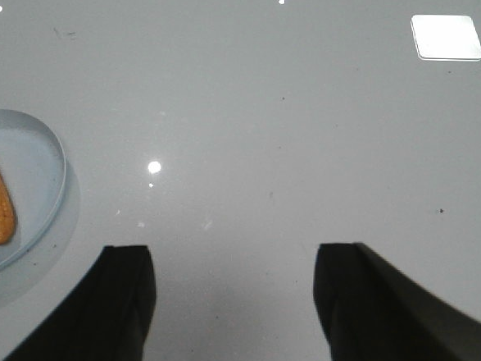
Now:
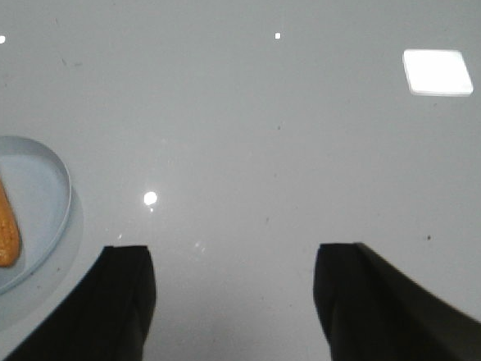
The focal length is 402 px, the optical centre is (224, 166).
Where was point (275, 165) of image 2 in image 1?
[278, 137]
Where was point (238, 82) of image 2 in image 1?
[239, 51]
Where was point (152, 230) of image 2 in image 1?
[152, 205]
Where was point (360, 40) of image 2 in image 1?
[368, 5]
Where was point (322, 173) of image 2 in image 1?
[327, 145]
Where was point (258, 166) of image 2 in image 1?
[261, 139]
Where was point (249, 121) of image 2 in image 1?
[251, 91]
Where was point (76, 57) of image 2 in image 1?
[68, 26]
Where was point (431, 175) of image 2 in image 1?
[441, 147]
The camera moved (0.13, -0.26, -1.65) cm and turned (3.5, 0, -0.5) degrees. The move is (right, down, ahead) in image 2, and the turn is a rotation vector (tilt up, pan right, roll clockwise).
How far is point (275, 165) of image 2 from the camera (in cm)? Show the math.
Same point in image 1: (278, 137)
Lens distortion: small
With the camera's turn undone = (278, 137) rotated by (-3.5, 0, 0.5) degrees = (278, 162)
Parallax in x = 278 − 275 = 3 px, too small to triangulate
Depth ≈ 42.9 cm
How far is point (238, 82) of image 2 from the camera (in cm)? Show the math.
Same point in image 1: (239, 51)
Lens distortion: small
With the camera's turn undone = (239, 51) rotated by (-3.5, 0, 0.5) degrees = (240, 77)
Parallax in y = 77 − 82 = -5 px, too small to triangulate
Depth ≈ 50.5 cm
